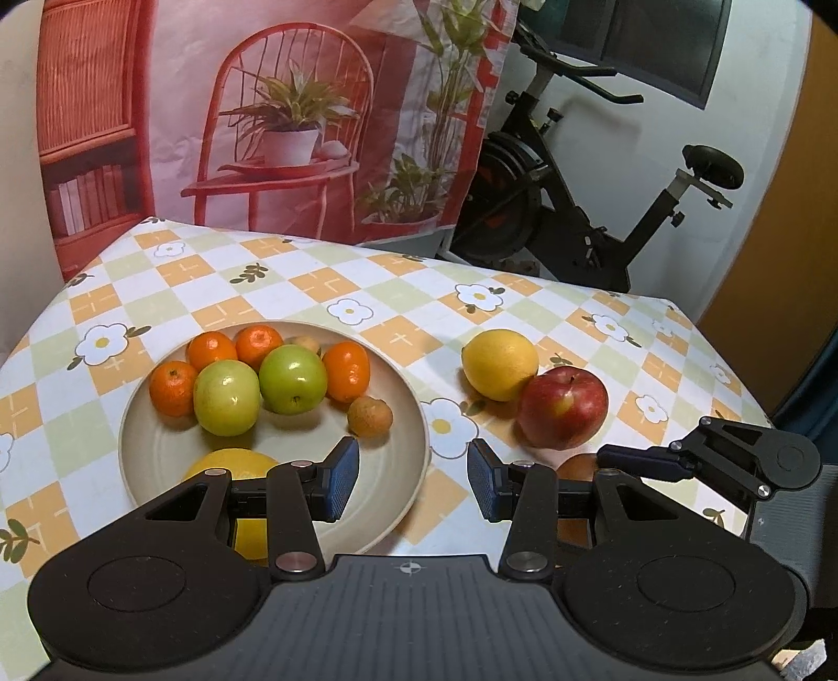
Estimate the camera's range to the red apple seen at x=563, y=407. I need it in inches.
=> ~9.8in
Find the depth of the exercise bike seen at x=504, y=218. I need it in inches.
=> ~52.4in
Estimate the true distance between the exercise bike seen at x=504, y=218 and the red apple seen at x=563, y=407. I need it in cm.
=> ~122.5cm
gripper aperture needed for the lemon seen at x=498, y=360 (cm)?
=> ~5.5cm
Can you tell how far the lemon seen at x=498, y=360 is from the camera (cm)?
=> ~28.5cm
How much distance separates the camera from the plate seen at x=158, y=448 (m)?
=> ~0.205m
